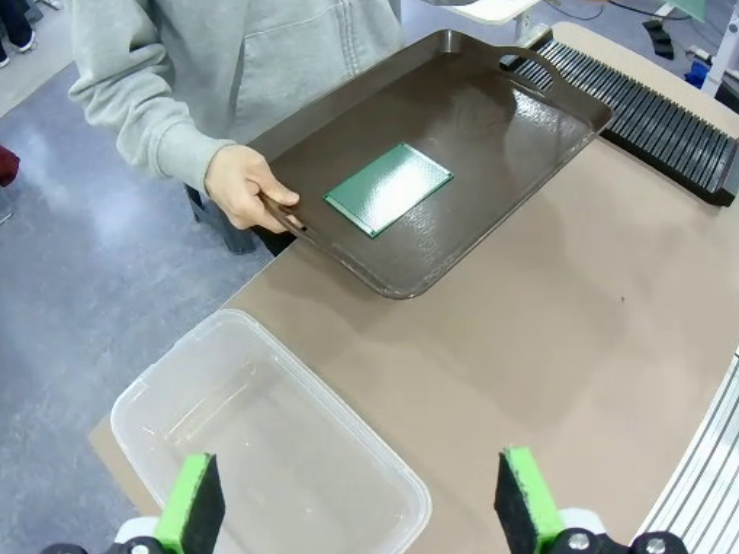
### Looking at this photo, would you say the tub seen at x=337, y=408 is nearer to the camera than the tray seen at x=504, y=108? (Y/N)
Y

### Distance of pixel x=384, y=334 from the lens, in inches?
25.6 in

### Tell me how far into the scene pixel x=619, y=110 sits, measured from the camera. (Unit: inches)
32.0 in

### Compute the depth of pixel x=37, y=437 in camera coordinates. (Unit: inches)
58.3 in

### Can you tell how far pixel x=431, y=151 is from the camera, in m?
0.628 m

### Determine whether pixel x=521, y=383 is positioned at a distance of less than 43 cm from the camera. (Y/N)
N

